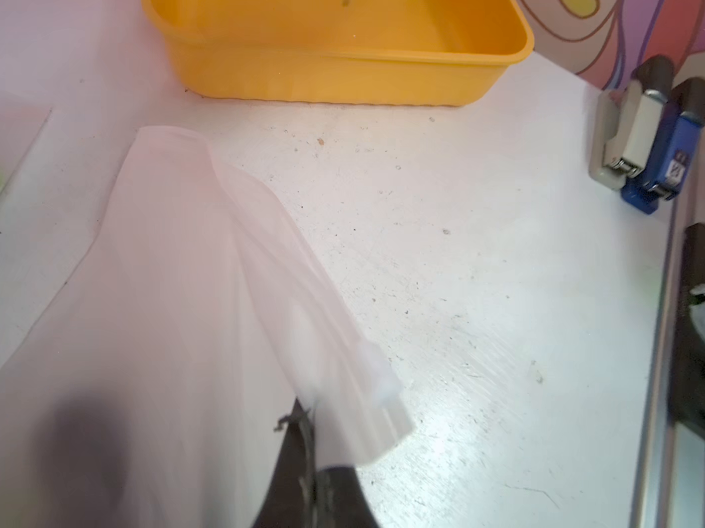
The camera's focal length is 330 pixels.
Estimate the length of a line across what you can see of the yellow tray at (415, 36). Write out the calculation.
Real span ≈ 34.3 cm
Opposite edges: (144, 9), (530, 28)
Span in pixels = √((530 - 144)² + (28 - 9)²) = 386 px
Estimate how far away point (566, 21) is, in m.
0.452
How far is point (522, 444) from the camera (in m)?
0.225
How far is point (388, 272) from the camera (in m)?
0.265
